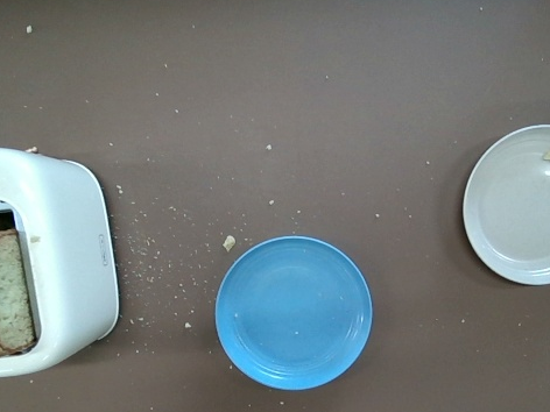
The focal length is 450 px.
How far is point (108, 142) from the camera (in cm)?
57.0
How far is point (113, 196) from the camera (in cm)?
57.7
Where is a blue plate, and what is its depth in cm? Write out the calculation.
Position in the image: (293, 311)
Opposite edges: (216, 313), (371, 313)
Size in pixels = 371 - 216 = 155 px
Actual size ≈ 19.7 cm
Distance = focal length · actual size / size in pixels = 450 · 19.7 / 155 = 57.2 cm
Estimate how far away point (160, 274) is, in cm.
58.9
